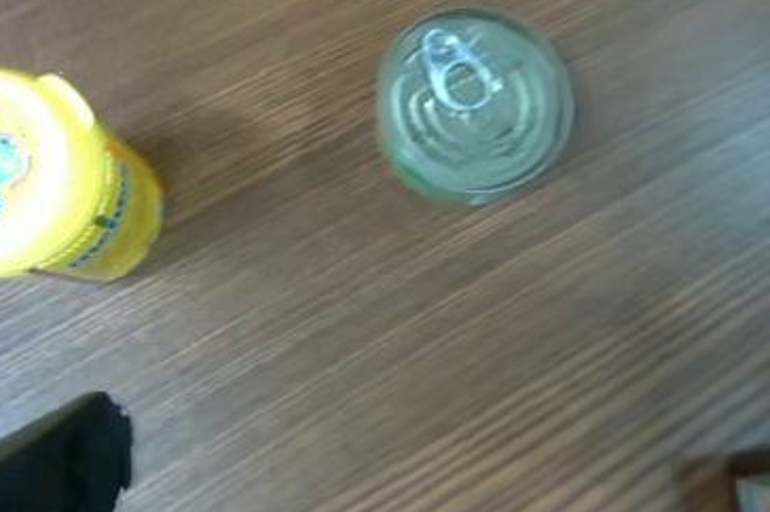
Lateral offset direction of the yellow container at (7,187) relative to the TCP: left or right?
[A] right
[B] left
[B]
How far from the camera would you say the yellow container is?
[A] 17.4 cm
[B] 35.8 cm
[A]
